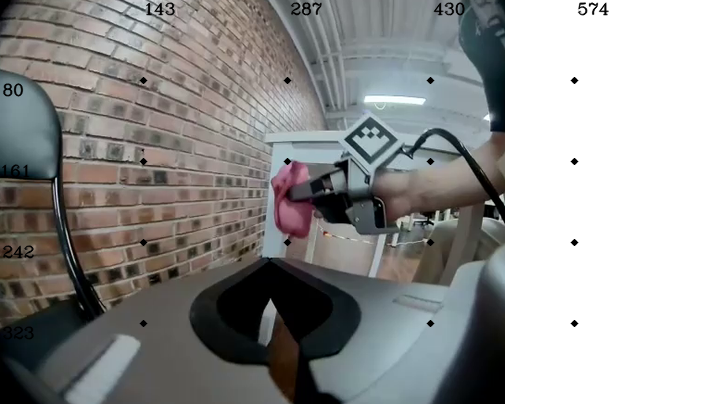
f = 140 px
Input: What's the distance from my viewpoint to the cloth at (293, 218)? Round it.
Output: ~23 centimeters
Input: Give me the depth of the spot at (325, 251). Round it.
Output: ~128 centimeters
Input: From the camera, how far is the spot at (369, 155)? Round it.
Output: ~13 centimeters
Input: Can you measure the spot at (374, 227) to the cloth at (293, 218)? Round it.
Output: ~13 centimeters
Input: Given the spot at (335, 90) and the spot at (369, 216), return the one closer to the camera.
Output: The spot at (369, 216)
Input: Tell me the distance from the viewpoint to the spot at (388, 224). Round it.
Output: ~14 centimeters
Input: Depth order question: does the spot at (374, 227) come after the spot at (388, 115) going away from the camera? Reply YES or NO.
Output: NO
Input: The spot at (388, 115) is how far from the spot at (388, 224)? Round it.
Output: ~410 centimeters
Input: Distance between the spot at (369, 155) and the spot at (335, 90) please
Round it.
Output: ~299 centimeters
